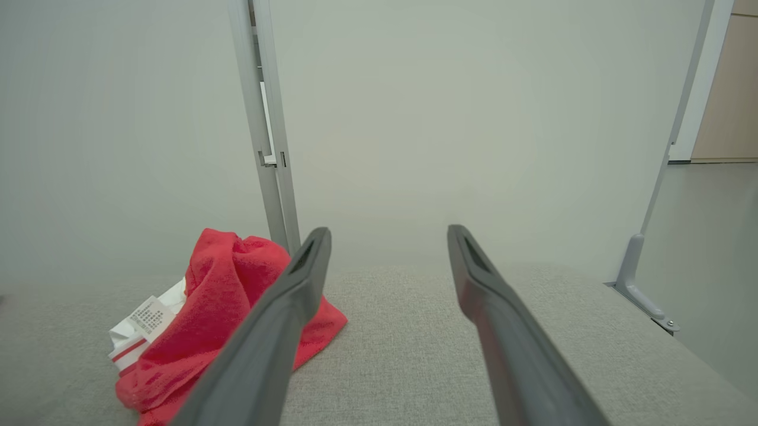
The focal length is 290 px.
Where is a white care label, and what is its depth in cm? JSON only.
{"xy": [151, 317], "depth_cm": 23.0}
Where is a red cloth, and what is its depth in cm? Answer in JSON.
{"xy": [238, 265], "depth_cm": 24.4}
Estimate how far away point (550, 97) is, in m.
0.654
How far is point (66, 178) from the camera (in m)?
0.663
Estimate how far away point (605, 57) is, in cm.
63.2
